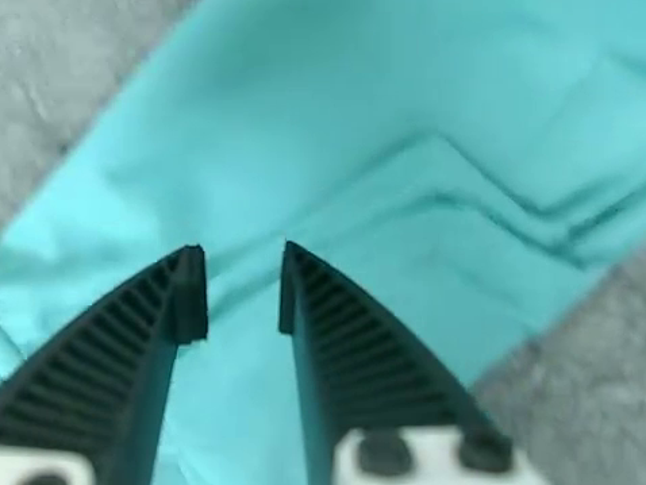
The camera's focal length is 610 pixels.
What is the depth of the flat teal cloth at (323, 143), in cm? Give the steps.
Physical size ≈ 14.9 cm
Edges: (184, 18), (537, 334)
Size in the image = √((537 - 184)² + (334 - 18)²) = 474 px
Depth = focal length · physical size / size in the image = 610 · 14.9 / 474 = 19.2 cm
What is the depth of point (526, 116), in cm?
18.8
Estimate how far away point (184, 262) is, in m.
0.12
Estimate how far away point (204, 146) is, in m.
0.20
